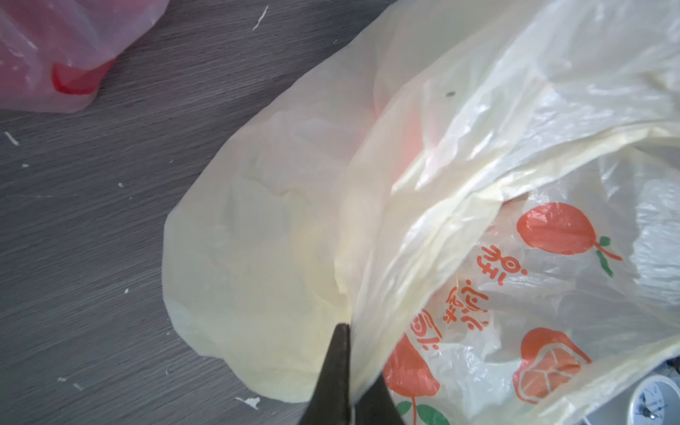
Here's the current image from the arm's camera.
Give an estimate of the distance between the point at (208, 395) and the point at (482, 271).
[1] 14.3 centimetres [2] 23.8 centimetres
[2]
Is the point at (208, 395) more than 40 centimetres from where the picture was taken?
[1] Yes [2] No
[2]
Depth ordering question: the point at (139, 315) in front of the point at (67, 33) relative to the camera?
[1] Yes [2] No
[2]
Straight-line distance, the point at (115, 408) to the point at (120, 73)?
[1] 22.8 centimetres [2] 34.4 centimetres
[1]
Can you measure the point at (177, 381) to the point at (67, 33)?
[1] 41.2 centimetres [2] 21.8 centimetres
[2]
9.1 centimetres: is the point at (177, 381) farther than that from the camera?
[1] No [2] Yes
[2]
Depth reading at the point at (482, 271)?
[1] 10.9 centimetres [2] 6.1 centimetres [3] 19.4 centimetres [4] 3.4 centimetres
[3]
